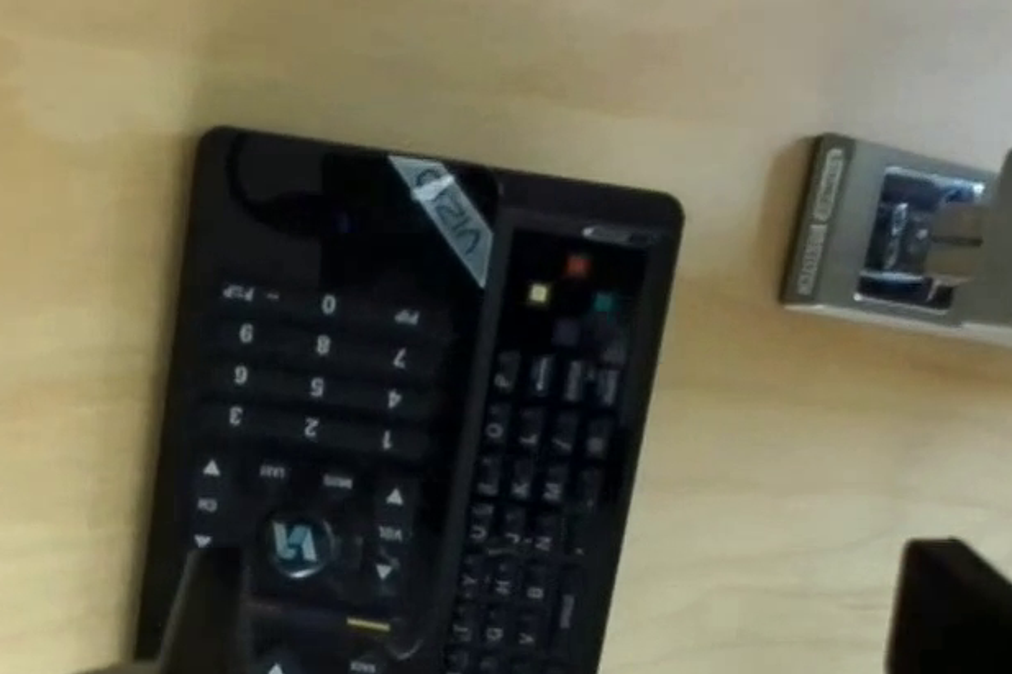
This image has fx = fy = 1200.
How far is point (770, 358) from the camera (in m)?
0.27
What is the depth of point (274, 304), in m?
0.21
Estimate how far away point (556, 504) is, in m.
0.22
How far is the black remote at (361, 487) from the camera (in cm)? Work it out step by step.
Real size ~ 8.6 cm
Opposite edges: (160, 456), (622, 528)
Apparent size = sqrt((622 - 160)**2 + (528 - 456)**2) = 468 px
Depth = focal length * real size / apparent size = 1200 * 8.6 / 468 = 22.1 cm
